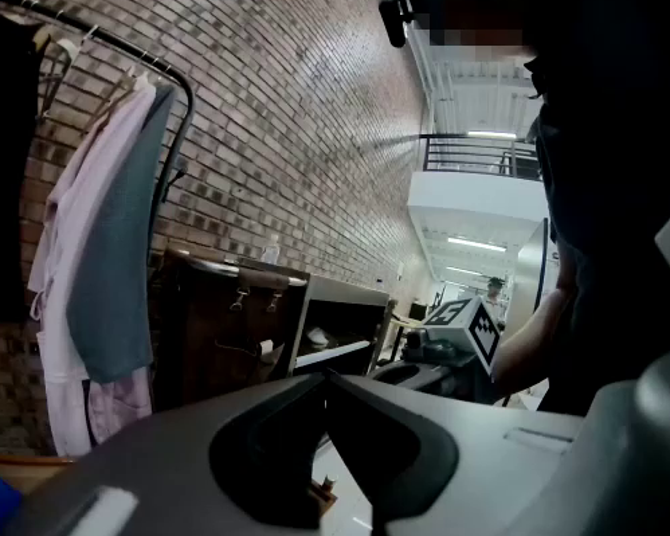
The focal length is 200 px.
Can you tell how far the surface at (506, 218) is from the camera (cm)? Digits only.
234.7

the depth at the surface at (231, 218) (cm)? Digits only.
81.7

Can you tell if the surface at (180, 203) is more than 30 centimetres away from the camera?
yes

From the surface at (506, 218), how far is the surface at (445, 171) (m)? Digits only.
1.149

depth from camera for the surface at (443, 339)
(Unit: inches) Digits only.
8.1

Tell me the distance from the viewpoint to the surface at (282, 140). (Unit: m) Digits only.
0.958

